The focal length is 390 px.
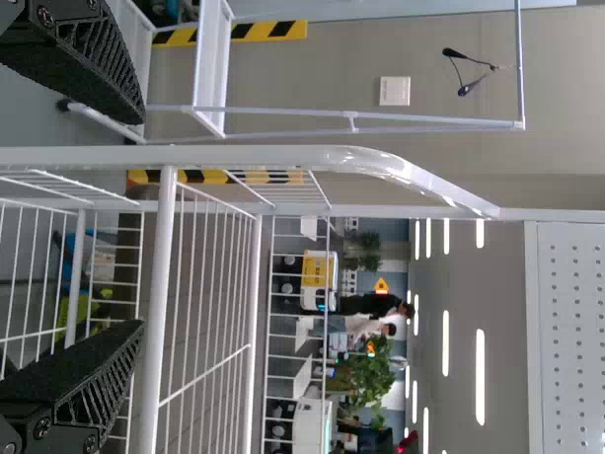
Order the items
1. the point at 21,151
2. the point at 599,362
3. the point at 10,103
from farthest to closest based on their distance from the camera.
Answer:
the point at 10,103 > the point at 599,362 > the point at 21,151

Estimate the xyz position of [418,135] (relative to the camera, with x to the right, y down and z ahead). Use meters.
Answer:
(0.457, -0.359, 1.519)

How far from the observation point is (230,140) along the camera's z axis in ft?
5.421

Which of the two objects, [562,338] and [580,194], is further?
[580,194]

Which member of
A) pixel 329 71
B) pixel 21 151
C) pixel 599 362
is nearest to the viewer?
pixel 21 151

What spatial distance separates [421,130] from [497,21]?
0.630 meters

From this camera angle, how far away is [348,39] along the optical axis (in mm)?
1634

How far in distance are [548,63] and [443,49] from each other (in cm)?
39.8

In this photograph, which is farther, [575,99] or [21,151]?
[575,99]

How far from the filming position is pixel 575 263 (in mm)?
470

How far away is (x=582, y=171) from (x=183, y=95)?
163.9 centimetres

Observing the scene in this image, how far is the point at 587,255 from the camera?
0.468 metres

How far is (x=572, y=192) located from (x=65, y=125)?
6.616 feet

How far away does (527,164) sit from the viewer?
4.722 ft

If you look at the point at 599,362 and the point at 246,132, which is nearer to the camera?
the point at 599,362

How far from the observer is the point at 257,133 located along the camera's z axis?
156.3 centimetres

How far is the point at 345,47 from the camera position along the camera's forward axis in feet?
5.349

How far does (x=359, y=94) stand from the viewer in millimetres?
1590

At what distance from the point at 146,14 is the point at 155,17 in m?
0.055

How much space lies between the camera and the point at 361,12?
164.7 centimetres

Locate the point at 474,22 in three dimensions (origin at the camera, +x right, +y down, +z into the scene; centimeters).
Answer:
(69.8, -83.3, 155.4)

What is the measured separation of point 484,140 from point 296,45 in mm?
876

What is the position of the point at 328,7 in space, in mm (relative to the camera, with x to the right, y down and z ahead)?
(112, -963, 1673)
